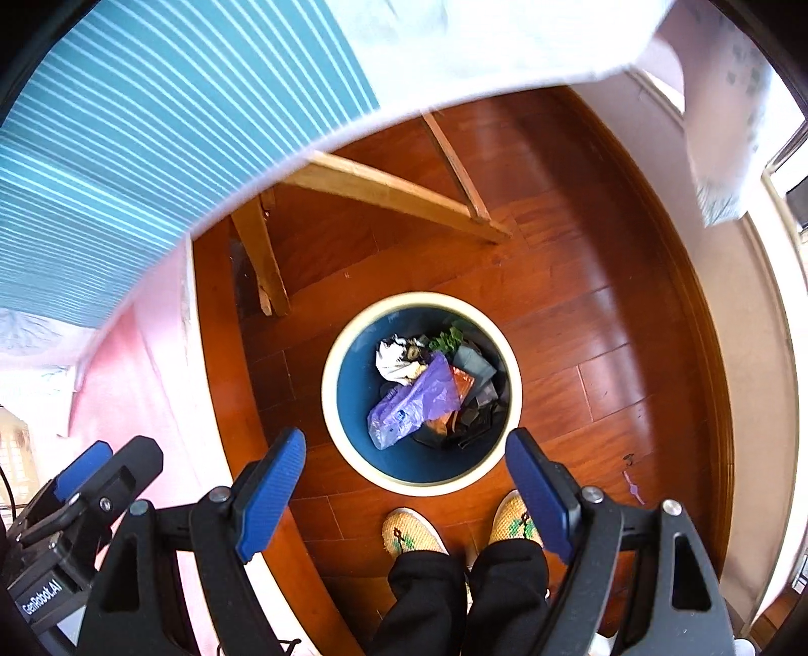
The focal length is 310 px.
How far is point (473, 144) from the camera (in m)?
0.591
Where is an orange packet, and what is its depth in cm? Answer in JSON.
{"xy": [462, 384], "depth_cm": 44.6}
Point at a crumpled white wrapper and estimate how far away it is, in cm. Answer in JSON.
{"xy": [394, 359], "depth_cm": 43.6}
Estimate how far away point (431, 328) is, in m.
0.444
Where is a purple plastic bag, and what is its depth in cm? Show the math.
Location: (414, 401)
Opposite edges: (367, 423), (453, 376)
Size in the image = √((453 - 367)² + (423 - 376)²) = 98 px
Real size ≈ 14.1 cm
Distance = focal length · real size / size in the image = 310 · 14.1 / 98 = 44.6 cm
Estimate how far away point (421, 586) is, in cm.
40.4
